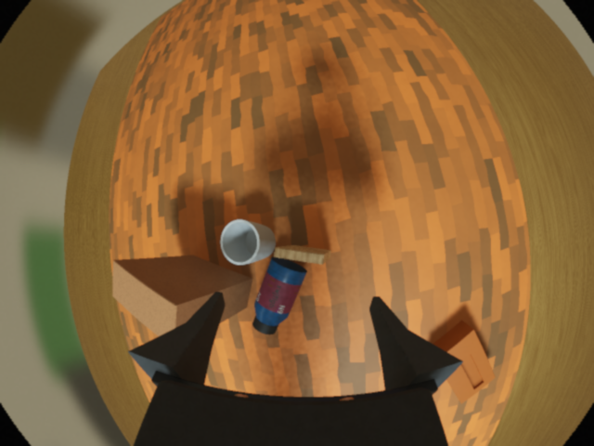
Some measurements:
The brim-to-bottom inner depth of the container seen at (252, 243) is 2.0 inches.
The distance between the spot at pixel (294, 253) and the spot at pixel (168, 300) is 4.5 inches.
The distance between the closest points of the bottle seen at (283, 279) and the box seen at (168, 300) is 0.7 inches.
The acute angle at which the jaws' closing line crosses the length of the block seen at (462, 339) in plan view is 51°.
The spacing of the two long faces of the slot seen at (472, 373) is 0.6 inches.
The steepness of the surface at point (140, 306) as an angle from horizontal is 0°.
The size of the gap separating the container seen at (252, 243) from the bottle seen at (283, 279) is 0.3 inches.
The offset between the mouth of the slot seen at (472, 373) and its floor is 0.2 inches.
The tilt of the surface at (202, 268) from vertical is 0°.
